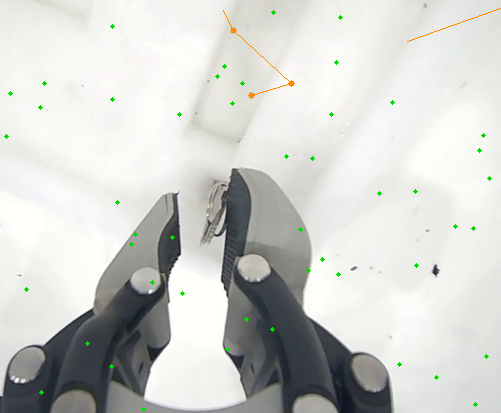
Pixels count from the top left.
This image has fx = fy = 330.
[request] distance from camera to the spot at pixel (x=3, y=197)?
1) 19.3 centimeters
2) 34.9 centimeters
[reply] 1) 19.3 centimeters
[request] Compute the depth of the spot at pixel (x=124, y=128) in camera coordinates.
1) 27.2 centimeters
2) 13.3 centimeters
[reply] 2) 13.3 centimeters
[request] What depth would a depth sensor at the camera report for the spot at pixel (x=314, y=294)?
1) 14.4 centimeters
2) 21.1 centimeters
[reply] 2) 21.1 centimeters
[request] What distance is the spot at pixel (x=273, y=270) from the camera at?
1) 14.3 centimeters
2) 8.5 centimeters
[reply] 2) 8.5 centimeters
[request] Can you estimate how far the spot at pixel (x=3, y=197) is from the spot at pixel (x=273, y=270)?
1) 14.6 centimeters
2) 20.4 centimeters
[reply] 2) 20.4 centimeters
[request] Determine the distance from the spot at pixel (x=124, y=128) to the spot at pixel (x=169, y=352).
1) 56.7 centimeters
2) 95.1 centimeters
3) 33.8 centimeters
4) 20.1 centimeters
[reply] 4) 20.1 centimeters
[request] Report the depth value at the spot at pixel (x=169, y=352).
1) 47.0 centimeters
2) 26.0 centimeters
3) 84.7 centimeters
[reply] 2) 26.0 centimeters
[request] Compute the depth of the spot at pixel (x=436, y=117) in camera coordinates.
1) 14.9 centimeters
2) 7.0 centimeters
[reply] 1) 14.9 centimeters
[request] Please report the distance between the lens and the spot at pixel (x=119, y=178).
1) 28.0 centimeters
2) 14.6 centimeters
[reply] 2) 14.6 centimeters
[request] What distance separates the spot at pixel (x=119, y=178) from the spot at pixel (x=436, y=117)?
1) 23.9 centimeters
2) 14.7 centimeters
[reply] 2) 14.7 centimeters
